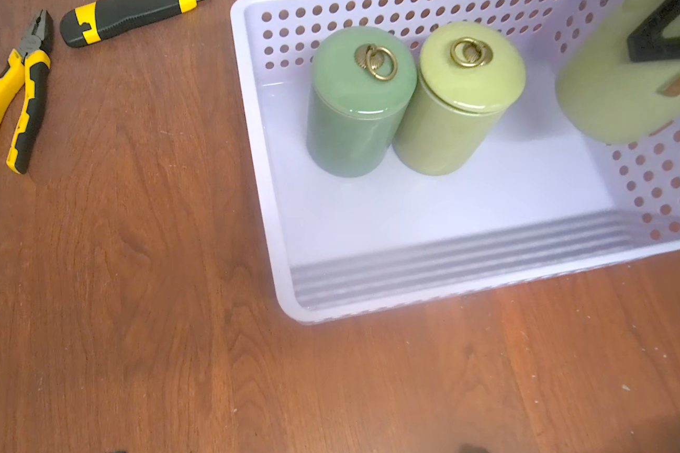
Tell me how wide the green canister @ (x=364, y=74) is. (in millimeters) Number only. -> 71
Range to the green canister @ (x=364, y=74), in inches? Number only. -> 10.0
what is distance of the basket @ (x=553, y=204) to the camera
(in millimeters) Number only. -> 327
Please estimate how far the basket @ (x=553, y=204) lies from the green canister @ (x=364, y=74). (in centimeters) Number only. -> 21.7
